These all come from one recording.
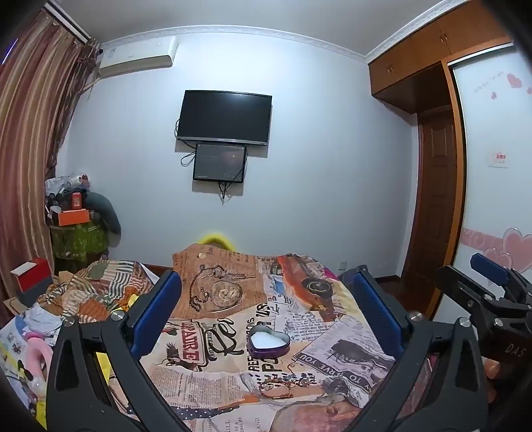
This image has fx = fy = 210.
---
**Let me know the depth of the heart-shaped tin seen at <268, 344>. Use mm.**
407 millimetres

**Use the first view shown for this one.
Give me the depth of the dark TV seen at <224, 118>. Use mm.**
1460 millimetres

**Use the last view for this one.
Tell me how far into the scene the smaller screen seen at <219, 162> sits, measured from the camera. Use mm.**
1510 millimetres

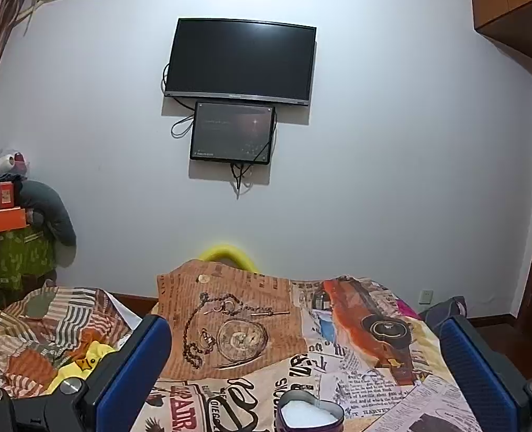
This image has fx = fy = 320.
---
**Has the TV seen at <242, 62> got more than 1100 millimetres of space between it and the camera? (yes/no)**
yes

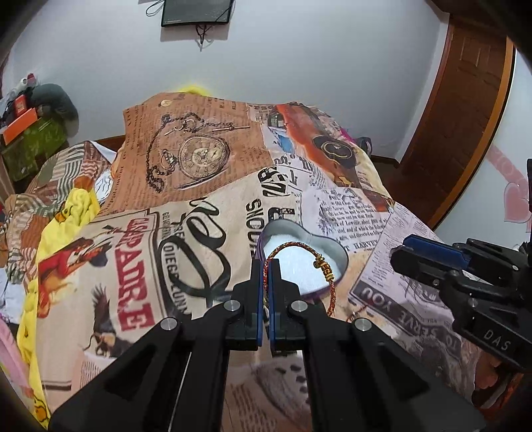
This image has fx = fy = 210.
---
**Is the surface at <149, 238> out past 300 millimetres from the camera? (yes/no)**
no

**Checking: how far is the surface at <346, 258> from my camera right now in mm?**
210 millimetres

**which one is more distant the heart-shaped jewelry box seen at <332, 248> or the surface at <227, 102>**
the surface at <227, 102>

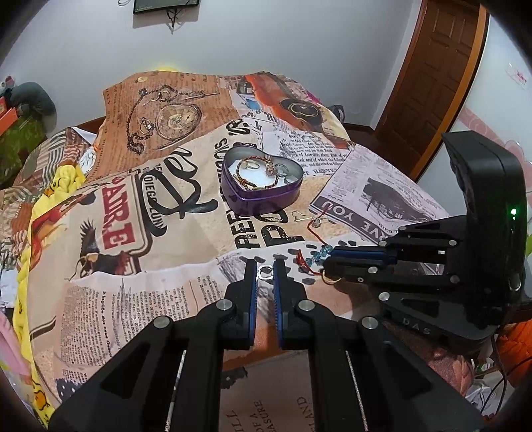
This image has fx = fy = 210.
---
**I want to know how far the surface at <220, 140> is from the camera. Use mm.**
313 millimetres

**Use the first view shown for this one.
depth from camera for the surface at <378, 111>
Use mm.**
1740 millimetres

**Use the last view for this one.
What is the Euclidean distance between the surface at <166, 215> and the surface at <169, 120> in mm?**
370 millimetres

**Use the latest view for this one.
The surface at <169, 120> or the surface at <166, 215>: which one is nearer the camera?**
the surface at <166, 215>

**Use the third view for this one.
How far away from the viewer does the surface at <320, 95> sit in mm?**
1304 millimetres

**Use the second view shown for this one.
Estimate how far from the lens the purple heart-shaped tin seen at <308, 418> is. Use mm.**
401 millimetres

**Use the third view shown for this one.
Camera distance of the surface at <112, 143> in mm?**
627 millimetres

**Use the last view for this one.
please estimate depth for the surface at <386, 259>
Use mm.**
138 millimetres

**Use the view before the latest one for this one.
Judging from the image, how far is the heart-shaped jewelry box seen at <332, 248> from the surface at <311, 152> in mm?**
441 millimetres

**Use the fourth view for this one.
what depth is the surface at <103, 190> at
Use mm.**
209 millimetres

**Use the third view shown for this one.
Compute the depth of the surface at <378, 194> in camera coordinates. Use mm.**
368 millimetres

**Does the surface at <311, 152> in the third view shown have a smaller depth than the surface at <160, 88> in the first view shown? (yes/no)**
yes

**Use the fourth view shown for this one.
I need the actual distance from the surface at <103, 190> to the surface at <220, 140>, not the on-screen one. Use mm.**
199 millimetres

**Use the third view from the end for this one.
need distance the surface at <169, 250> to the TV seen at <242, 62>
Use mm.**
1043 millimetres

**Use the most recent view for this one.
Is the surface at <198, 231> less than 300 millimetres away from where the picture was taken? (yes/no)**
yes

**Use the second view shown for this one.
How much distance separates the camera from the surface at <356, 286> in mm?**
1021 millimetres

